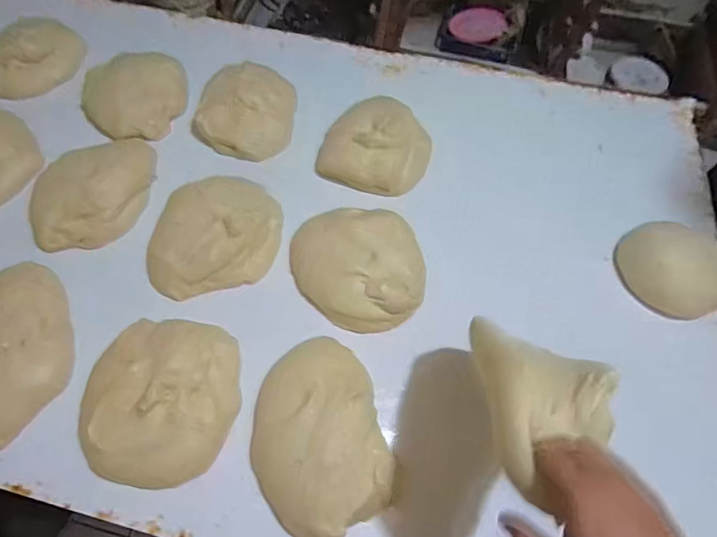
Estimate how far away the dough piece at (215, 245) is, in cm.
78.9
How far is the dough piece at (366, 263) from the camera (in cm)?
75.4
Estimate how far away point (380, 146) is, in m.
0.844
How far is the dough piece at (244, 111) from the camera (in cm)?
92.8
